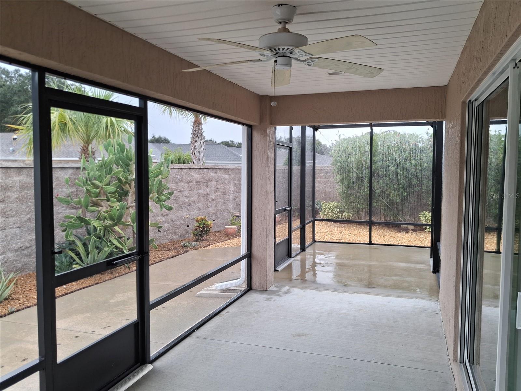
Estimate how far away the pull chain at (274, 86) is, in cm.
237.5
